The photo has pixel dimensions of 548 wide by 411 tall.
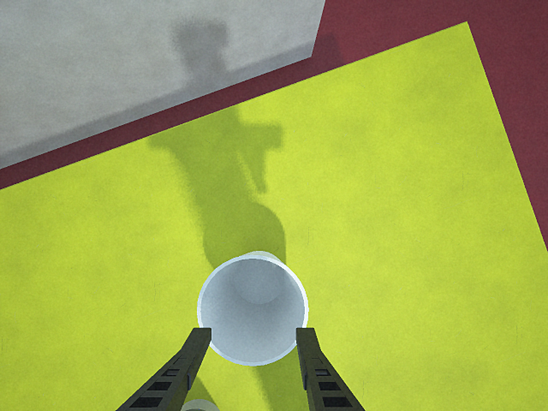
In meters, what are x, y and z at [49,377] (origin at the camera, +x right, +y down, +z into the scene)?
(-0.263, 0.201, 0.316)

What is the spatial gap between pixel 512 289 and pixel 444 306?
0.081 m

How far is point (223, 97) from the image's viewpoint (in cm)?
93.8

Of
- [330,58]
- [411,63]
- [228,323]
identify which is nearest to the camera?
[228,323]

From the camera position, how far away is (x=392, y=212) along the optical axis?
0.313 m

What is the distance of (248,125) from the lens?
31.3 cm

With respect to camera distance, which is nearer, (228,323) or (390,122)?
(228,323)

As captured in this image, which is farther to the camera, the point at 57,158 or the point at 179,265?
the point at 57,158

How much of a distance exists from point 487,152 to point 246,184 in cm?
28.2

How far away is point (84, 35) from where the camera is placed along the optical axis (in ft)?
1.732

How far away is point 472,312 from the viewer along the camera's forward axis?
0.315 meters

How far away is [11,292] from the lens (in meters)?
0.315

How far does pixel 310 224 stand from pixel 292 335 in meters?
0.125

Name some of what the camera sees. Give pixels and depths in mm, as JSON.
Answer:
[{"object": "cup", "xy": [253, 308], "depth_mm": 300}]

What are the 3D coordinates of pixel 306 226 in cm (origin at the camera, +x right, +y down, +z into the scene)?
(3.8, 2.4, 31.4)

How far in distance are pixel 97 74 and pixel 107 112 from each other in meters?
0.201

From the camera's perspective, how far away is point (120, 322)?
31.5 centimetres

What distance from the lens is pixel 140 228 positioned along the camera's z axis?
314mm
